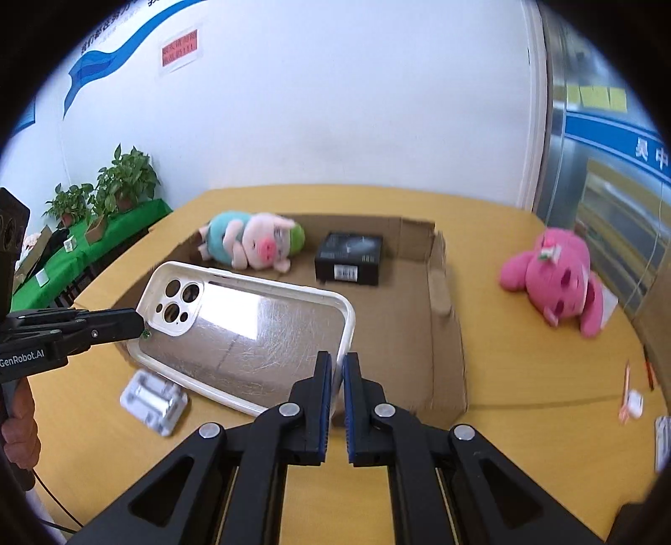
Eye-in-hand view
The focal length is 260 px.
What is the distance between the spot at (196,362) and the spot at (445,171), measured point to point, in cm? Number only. 92.4
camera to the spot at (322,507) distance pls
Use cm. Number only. 17.1
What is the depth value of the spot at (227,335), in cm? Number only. 14.1
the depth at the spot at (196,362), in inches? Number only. 5.2
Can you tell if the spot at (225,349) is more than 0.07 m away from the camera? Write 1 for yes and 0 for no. 1
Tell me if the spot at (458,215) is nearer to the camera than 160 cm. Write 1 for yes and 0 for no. 1
